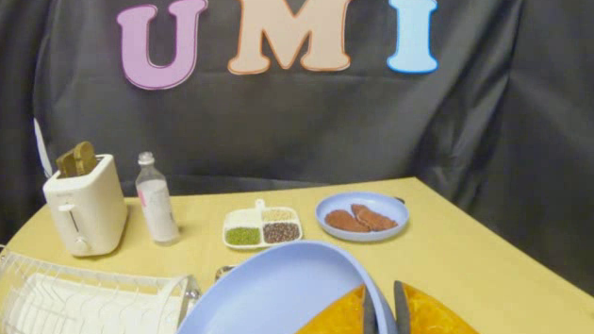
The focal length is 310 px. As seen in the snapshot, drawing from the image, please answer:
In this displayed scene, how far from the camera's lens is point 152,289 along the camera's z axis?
432 millimetres

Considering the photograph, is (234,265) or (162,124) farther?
(162,124)

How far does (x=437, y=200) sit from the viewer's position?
0.721 m

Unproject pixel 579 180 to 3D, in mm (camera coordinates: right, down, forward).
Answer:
(883, 56, 678)

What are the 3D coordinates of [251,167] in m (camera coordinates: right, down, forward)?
(-0.142, 0.002, 0.940)

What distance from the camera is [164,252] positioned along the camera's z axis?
1.805ft

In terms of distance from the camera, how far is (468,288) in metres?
0.403

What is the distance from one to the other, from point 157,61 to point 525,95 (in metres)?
1.258

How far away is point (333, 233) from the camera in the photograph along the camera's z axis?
1.917ft

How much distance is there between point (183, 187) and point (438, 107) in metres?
0.864

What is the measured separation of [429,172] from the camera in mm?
968

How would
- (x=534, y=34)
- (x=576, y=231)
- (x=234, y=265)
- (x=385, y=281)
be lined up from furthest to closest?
(x=534, y=34) → (x=576, y=231) → (x=234, y=265) → (x=385, y=281)

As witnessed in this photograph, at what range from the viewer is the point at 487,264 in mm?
450

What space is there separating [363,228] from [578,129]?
0.811 metres

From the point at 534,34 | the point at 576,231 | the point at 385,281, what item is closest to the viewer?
the point at 385,281

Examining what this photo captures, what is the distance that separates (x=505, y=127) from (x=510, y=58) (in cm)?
32.5

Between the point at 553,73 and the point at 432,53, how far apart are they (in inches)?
18.30

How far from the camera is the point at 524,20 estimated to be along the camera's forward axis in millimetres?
840

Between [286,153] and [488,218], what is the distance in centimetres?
83.6

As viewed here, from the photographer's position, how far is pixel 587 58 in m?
0.611

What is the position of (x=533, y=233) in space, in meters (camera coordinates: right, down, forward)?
(0.839, 0.294, 0.860)

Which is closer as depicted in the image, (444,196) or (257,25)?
(257,25)
